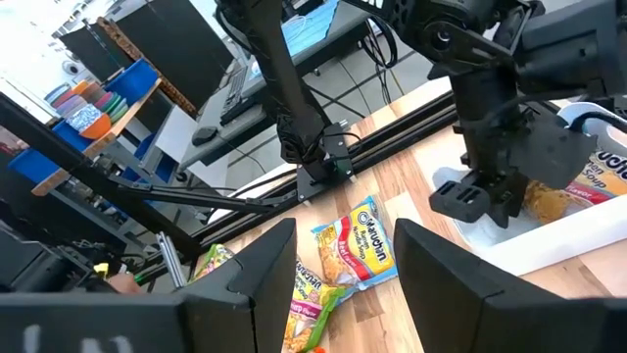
> Need to know: does aligning with the Beef packet at 598,168 require a leftward move of the jaws?
No.
> Give me the depth of the Beef packet at 598,168.
Approx. 32.2 cm.
